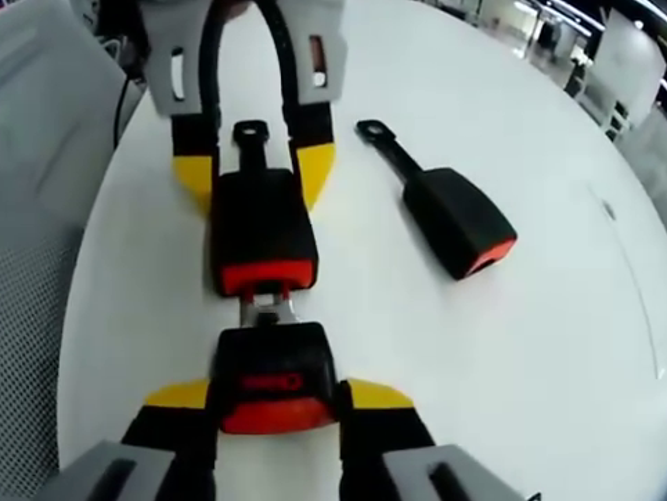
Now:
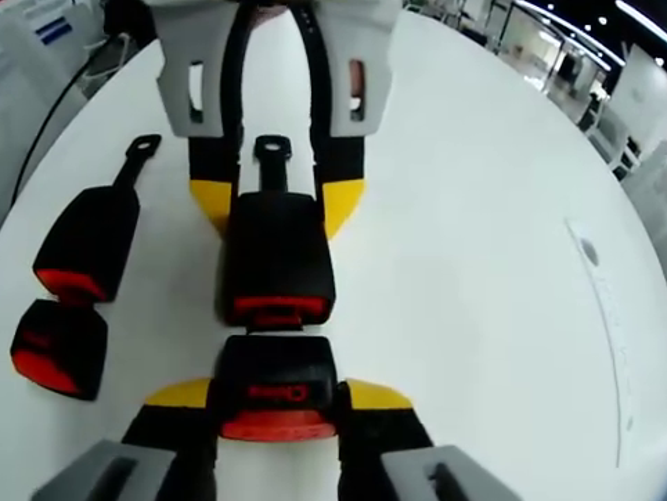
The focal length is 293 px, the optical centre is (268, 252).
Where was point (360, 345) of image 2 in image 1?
[509, 287]
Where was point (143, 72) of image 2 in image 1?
hidden
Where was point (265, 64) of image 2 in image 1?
hidden
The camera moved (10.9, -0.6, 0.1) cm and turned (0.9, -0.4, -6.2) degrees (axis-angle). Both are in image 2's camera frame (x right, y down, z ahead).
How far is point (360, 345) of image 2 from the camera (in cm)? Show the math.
In image 1: (509, 287)
Lens distortion: too large to triangulate
Estimated depth ≈ 14.1 cm
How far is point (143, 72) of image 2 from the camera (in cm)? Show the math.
In image 1: hidden, so can't triangulate
Estimated depth ≈ 33.4 cm
